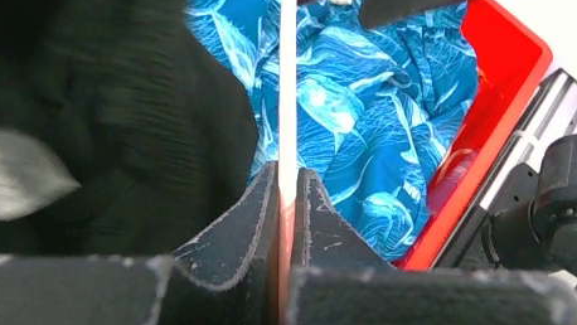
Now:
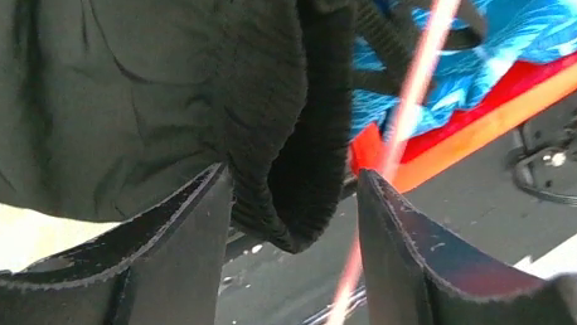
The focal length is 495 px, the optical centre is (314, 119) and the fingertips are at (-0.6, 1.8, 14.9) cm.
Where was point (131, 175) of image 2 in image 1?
out of view
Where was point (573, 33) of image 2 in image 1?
[402, 228]
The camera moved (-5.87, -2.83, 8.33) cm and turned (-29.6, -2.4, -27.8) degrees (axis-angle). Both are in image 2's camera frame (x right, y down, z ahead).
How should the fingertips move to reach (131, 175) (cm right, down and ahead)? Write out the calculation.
Match in image 1: out of view, so can't triangulate
Depth ≈ 21.2 cm
Right of the camera = (x − centre x) × depth / focal length = (131 − 314) × 21.2 / 495 = -7.8 cm
Down from the camera = (y − centre y) × depth / focal length = (175 − 119) × 21.2 / 495 = 2.4 cm
Offset = (right, down, depth) − fingertips = (-7.8, 2.4, 21.2) − (-0.6, 1.8, 14.9) = (-7.2, 0.6, 6.3) cm
If I closed now, would that point be between the fingertips? no
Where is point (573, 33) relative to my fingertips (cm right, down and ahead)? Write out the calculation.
Match in image 1: (402, 228)
Lens distortion: small
Without the rotation = (402, 228) rotated by (29.6, 2.4, 27.8) degrees = (424, 11)
Parallax in x = 424 − 573 = -149 px
Pixels from centre = 424 − 314 = 110 px
Depth = (focal length × move right − pixels from centre × move ahead) / parallax = (495 × (-5.87) − 110 × 8.33) / (-149) = (-2905.65 − 916.3) / (-149) = -3821.95 / (-149) = 25.7 cm
Right of the camera ≈ 13.6 cm
Down from the camera ≈ -4.5 cm
Offset = (right, down, depth) − fingertips = (13.6, -4.5, 25.7) − (-0.6, 1.8, 14.9) = (14.2, -6.3, 10.8) cm
If I closed now, would that point be between the fingertips? no
